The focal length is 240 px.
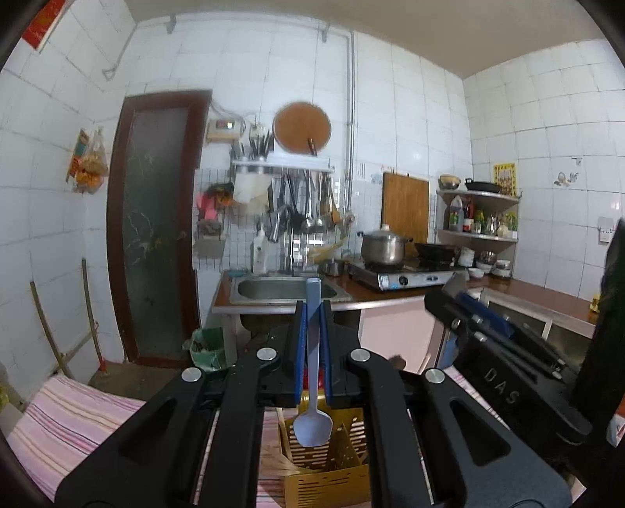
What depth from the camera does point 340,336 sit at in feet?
0.307

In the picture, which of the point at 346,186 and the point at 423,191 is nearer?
the point at 346,186

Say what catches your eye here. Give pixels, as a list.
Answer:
- pale blue spoon (313,424)
- yellow utensil holder (328,483)

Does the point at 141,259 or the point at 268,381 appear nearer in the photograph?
the point at 268,381

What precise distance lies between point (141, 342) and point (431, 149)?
2.655 m

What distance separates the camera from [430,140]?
1.669 m

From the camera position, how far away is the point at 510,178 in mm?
1445

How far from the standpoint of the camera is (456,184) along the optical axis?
161.3 cm

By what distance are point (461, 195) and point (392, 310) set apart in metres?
1.181

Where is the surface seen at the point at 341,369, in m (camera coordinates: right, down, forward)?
(0.010, 0.042, 0.076)

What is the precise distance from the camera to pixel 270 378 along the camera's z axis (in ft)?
0.236

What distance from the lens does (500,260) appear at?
152.0 centimetres

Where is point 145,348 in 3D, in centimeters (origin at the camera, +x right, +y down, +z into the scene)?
(-119.4, 71.2, 130.7)

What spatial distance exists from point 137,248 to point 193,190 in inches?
20.71

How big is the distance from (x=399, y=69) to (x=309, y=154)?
120.1cm

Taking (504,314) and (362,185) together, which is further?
(362,185)

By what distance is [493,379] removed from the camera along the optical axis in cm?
6.3

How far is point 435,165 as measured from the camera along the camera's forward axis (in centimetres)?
170.9
